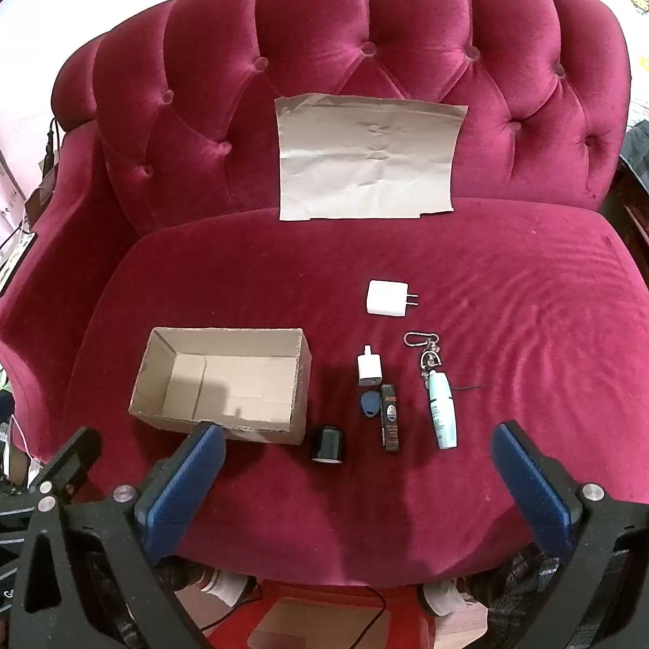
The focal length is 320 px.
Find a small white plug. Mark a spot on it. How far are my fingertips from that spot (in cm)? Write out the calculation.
Where the fingertips would meet: at (364, 418), depth ≈ 12.9 cm
Small white plug: at (367, 362), depth ≈ 38.3 cm
Forward = object depth − fingertip depth = 38.3 − 12.9 = 25.4 cm
Right of the fingertips ≈ 0.5 cm
Down from the fingertips ≈ 0.4 cm
Distance = √(forward² + right² + down²) = √(25.4² + 0.5² + 0.4²) = 25.4 cm
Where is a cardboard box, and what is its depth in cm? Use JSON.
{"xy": [244, 381], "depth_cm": 39.4}
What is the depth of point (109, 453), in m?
0.34
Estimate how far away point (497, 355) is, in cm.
40.1
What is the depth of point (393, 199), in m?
0.54
